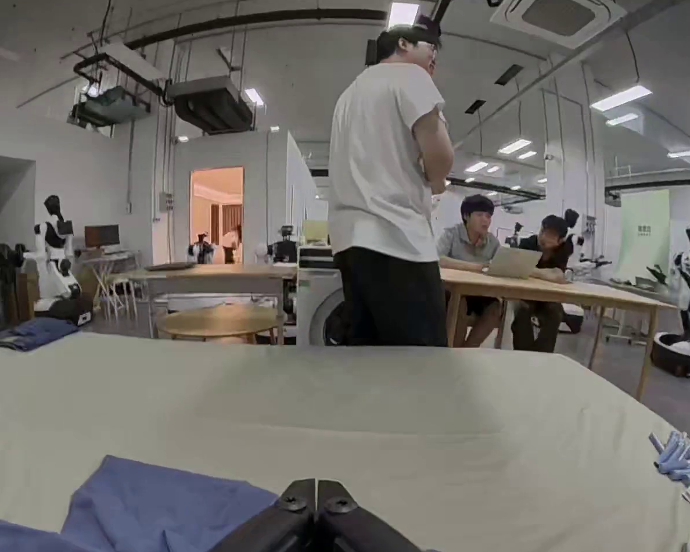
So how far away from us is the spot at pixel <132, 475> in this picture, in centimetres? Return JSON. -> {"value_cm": 29.2}
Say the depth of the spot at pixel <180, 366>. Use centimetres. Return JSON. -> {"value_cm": 70.7}
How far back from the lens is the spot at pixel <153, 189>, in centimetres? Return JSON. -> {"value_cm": 533.5}
